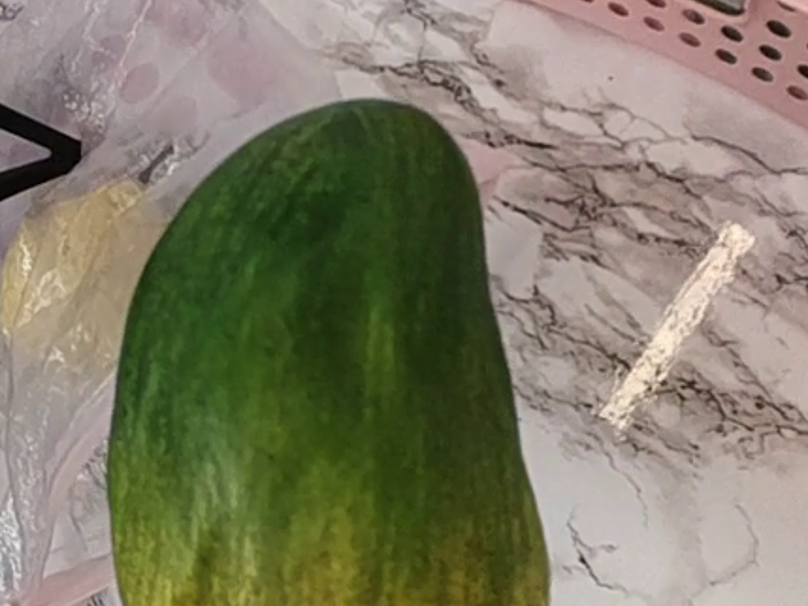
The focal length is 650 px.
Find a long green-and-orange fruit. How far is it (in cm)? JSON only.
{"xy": [330, 554], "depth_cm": 6.5}
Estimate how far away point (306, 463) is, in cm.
6.8
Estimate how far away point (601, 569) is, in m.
0.197
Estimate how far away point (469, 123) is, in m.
0.247
